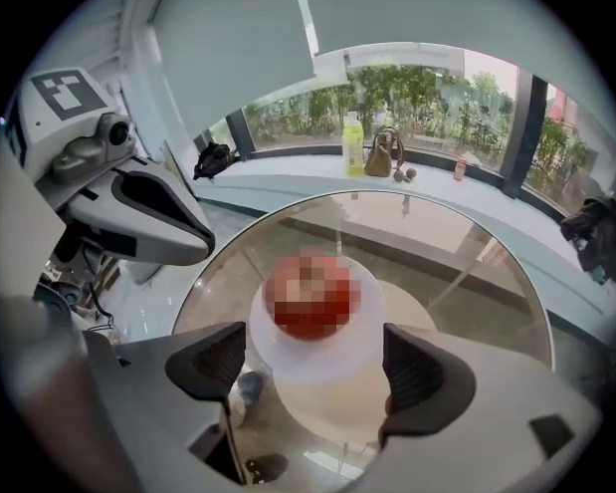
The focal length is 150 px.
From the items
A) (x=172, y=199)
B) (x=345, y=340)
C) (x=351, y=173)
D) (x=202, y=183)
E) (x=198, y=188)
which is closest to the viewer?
(x=172, y=199)

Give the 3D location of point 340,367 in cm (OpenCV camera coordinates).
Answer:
(3.2, 11.6, 12.0)

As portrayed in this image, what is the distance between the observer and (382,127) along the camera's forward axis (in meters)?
0.419

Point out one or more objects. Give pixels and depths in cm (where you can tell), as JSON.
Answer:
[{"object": "yellow-green bottle", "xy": [353, 143], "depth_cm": 46.0}, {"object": "apple", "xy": [308, 293]}, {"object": "window", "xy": [425, 93]}]

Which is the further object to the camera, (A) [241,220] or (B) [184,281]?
(A) [241,220]

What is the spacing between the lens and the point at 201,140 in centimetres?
149.3

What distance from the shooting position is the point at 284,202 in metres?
0.909

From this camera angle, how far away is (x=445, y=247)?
0.767ft

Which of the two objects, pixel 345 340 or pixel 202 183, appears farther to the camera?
pixel 202 183

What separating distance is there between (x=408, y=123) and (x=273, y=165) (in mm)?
812

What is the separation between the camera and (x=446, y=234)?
0.784ft

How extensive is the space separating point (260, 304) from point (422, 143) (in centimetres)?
96.9

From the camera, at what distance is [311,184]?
679 millimetres

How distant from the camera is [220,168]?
118.6 cm

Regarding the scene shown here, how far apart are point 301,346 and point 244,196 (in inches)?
48.82

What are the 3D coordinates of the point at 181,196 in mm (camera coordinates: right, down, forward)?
(-111, -45, 107)

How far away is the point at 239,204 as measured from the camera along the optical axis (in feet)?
4.305

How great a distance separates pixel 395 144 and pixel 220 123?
148.1 cm
